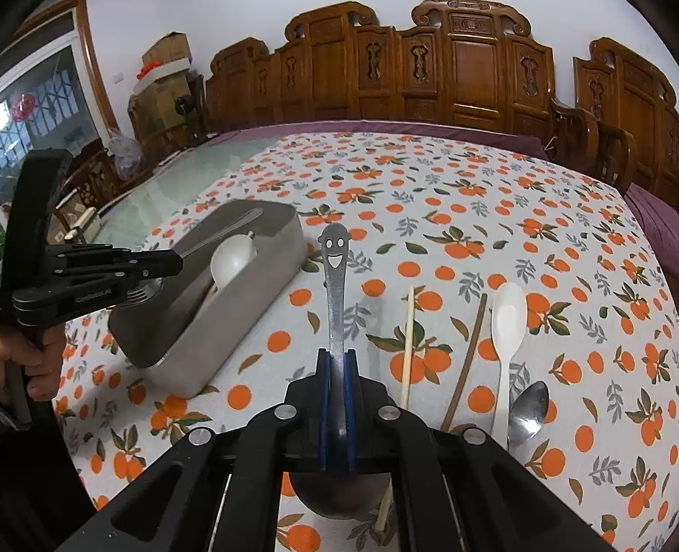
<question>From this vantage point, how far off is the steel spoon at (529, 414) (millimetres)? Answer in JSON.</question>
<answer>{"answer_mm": 131}</answer>
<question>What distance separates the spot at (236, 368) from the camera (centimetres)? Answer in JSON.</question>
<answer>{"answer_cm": 20.6}</answer>
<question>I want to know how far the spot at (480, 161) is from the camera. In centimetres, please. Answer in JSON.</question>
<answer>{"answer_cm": 42.5}</answer>
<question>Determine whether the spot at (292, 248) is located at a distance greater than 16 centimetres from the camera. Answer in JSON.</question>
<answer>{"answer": true}</answer>
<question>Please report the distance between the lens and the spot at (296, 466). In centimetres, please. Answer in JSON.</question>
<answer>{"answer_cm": 6.2}</answer>
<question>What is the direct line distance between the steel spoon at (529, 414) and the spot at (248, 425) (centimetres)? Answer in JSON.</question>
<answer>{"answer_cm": 17.2}</answer>
